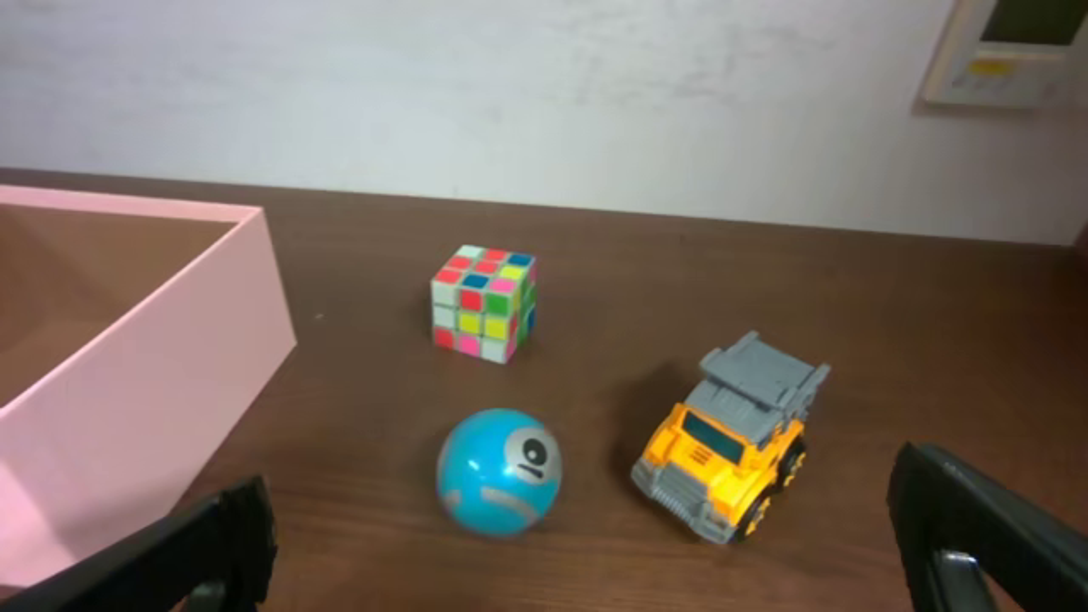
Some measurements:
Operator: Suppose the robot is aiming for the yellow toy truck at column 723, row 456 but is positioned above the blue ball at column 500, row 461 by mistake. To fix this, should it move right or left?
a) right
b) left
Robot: a
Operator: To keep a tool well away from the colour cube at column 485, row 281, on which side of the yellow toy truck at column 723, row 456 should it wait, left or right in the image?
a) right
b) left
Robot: a
